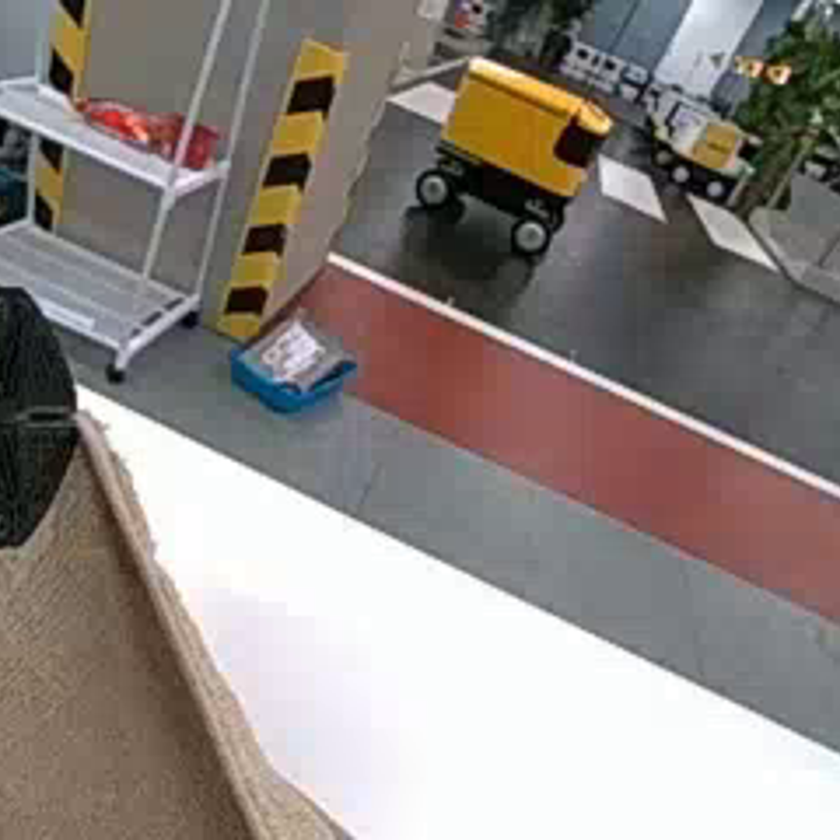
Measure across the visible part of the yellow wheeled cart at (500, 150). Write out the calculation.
Actual size ≈ 72.1 cm
Edge pixels: (443, 124), (579, 187)
Size in pixels = sqrt((579 - 443)^2 + (187 - 124)^2) = 150 px
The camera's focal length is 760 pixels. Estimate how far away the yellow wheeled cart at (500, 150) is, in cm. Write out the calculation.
Depth = focal length * actual size / size in pixels = 760 * 72.1 / 150 = 365.3 cm
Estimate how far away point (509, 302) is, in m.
3.19
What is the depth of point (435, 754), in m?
0.29
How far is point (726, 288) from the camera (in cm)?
472.8
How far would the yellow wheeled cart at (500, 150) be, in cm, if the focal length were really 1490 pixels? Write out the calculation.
Depth = focal length * actual size / size in pixels = 1490 * 72.1 / 150 = 716.2 cm
